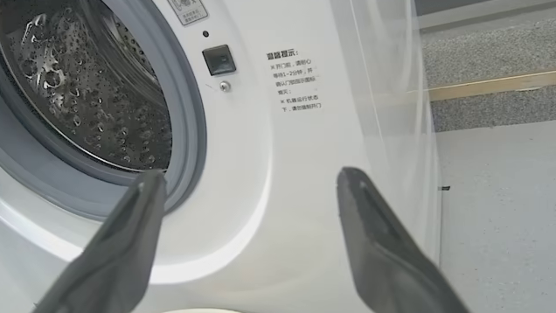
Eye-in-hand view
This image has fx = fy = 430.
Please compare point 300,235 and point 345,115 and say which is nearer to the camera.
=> Point 345,115.
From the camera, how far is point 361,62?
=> Maybe 32.8 centimetres.
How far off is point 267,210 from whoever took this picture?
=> Roughly 39.6 centimetres.
